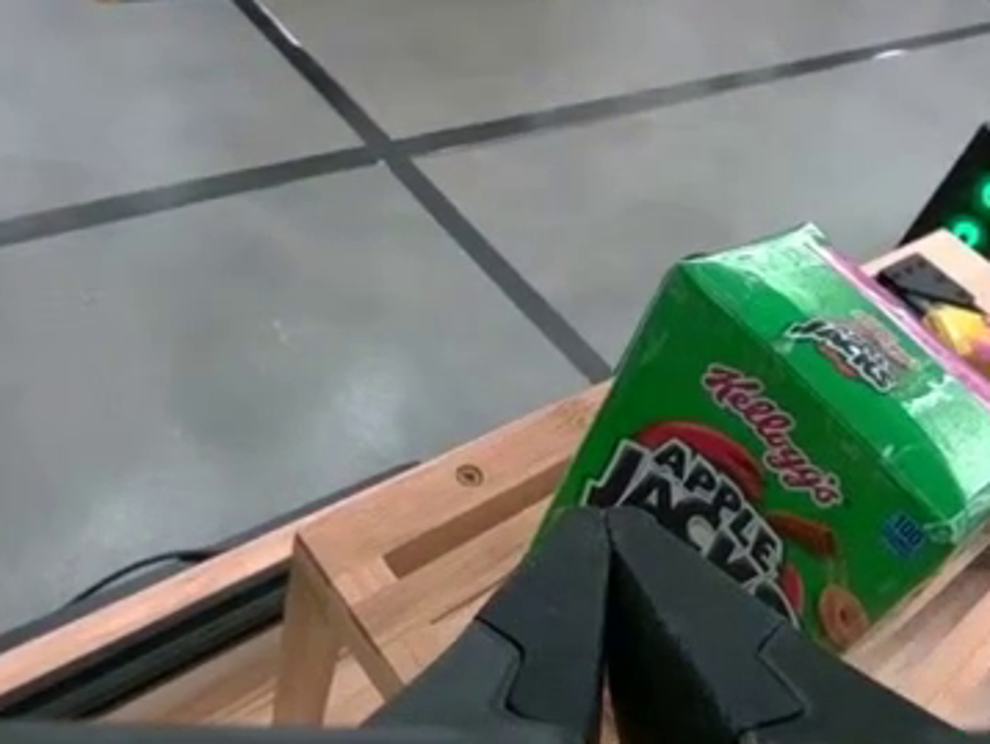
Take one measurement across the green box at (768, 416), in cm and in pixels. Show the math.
Physical size ≈ 7.6 cm
Edge pixels: (628, 348), (985, 523)
Apparent size = √((985 - 628)² + (523 - 348)²) = 398 px
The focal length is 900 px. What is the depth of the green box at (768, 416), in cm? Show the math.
Distance from the camera = focal length × physical size / apparent size = 900 × 7.6 / 398 = 17.2 cm
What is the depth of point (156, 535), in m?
1.359
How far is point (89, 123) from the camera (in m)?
1.978
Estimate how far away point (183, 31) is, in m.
2.315
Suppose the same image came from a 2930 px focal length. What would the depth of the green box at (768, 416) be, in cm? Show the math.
Distance from the camera = focal length × physical size / apparent size = 2930 × 7.6 / 398 = 55.9 cm
